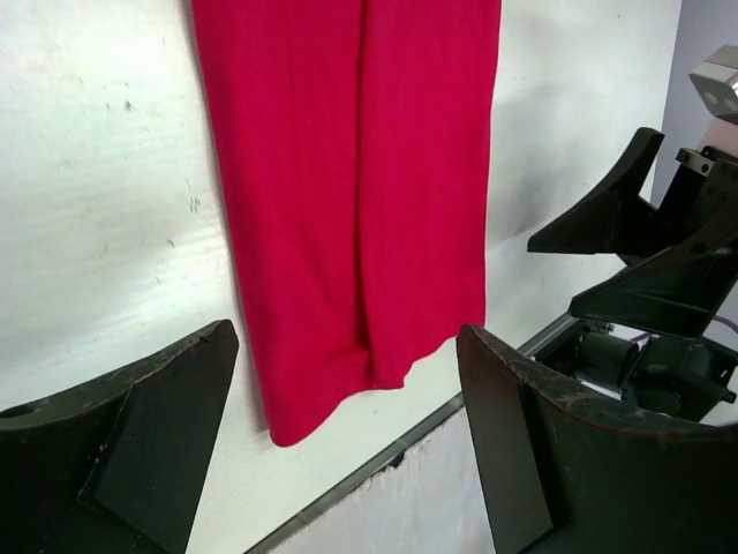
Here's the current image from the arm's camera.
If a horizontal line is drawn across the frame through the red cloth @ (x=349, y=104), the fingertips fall below it.
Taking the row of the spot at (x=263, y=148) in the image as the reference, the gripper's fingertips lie below it.
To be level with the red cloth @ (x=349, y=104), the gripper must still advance 5 in.
